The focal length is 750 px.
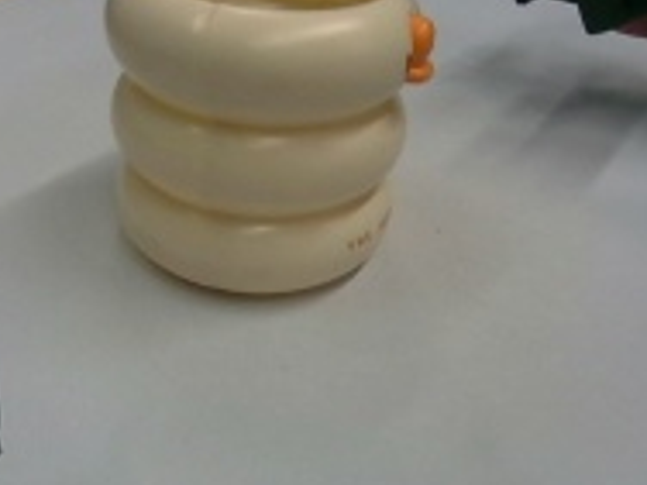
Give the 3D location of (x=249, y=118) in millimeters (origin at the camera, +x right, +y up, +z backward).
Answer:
(-22, 36, -221)

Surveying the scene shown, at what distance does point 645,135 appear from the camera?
410 mm

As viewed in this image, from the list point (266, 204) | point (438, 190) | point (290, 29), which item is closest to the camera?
point (290, 29)

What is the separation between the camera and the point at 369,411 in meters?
0.229

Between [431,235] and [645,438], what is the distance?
115 millimetres

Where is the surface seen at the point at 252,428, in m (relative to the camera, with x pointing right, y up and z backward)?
(-0.021, -0.055, -0.218)

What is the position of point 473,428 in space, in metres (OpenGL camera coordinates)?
(0.045, -0.057, -0.228)

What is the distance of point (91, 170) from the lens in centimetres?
32.6

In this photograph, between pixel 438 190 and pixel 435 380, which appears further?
pixel 438 190

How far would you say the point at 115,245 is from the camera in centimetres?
28.3

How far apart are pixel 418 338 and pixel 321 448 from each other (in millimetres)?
60

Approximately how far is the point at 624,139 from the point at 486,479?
255 millimetres

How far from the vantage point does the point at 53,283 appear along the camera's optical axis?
0.855 feet

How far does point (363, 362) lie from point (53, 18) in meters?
0.340

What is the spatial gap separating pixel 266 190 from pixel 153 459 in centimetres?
8.7

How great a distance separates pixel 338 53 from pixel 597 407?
0.451 ft

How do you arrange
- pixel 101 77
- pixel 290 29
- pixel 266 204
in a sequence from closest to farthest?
pixel 290 29
pixel 266 204
pixel 101 77

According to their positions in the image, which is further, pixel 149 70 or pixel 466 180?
pixel 466 180

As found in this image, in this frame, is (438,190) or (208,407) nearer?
(208,407)

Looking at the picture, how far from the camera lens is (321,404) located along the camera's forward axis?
0.750 ft

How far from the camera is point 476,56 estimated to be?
482 millimetres

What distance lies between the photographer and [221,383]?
231mm

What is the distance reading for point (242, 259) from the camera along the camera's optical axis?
0.248 meters
